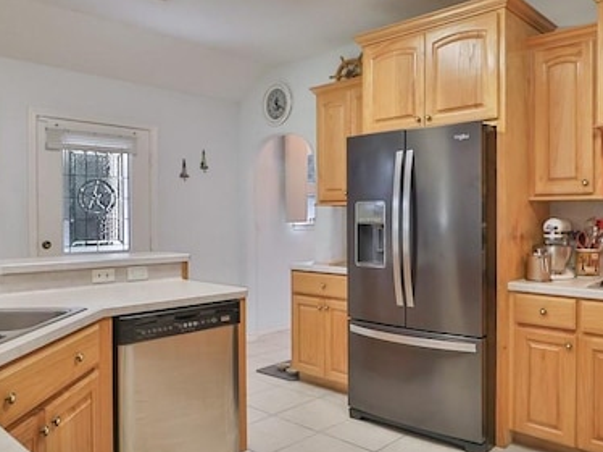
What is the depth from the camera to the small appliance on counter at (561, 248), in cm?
302.0
